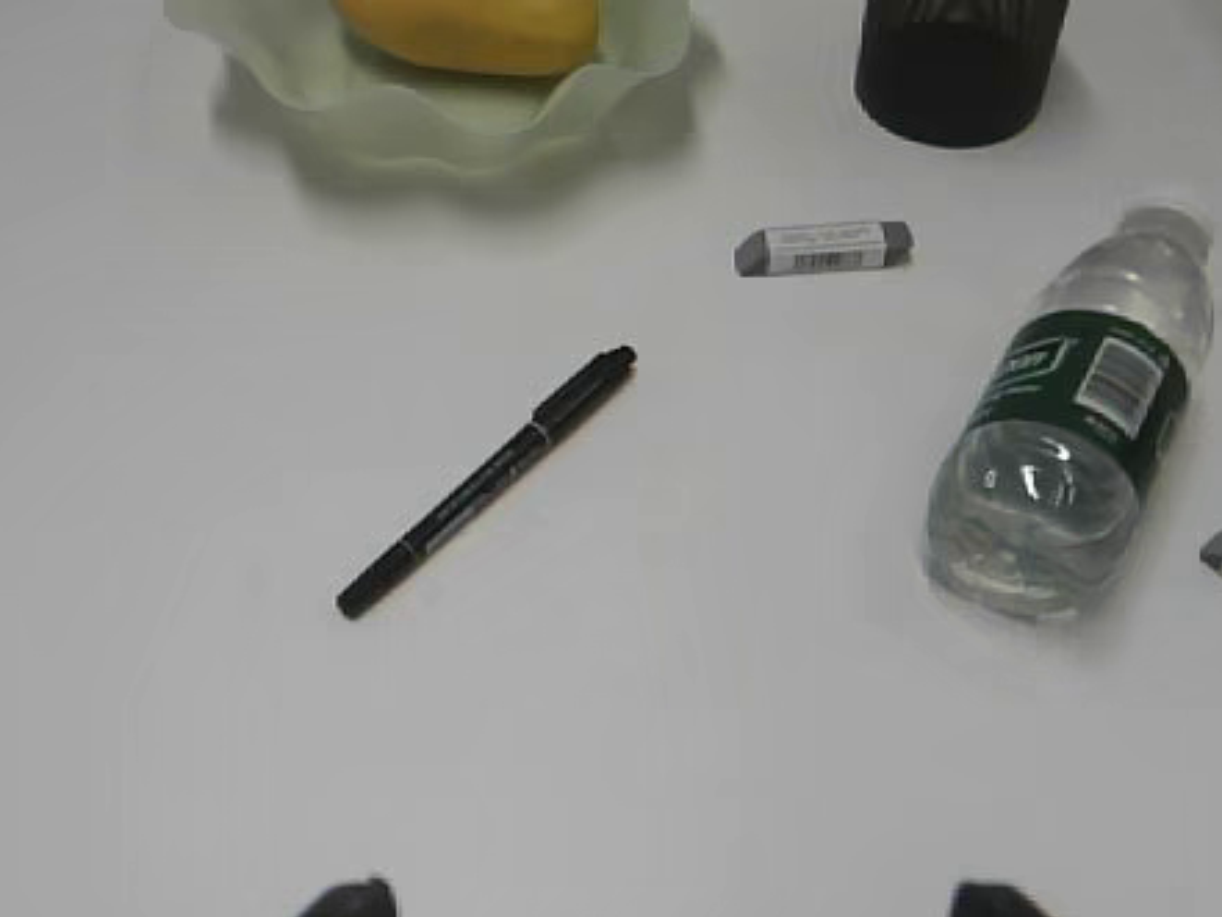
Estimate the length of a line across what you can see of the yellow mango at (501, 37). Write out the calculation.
Actual size ≈ 9.7 cm
Edges: (361, 37), (597, 37)
Size in the image = 597 − 361 = 236 px
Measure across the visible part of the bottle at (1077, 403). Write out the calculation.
Actual size ≈ 5.4 cm
Edges: (995, 372), (1168, 439)
Size in the image = √((1168 − 995)² + (439 − 372)²) = 186 px
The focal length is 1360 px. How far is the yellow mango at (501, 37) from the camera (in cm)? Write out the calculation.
Depth = focal length × actual size ÷ size in the image = 1360 × 9.7 ÷ 236 = 55.9 cm
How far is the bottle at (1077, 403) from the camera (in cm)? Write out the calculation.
Depth = focal length × actual size ÷ size in the image = 1360 × 5.4 ÷ 186 = 39.5 cm
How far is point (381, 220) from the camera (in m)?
0.53
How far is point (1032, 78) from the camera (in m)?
0.55
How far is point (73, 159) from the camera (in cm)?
55.0
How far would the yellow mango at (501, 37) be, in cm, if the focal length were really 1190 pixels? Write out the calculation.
Depth = focal length × actual size ÷ size in the image = 1190 × 9.7 ÷ 236 = 48.9 cm
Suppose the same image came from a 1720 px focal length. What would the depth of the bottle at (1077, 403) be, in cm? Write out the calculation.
Depth = focal length × actual size ÷ size in the image = 1720 × 5.4 ÷ 186 = 49.9 cm
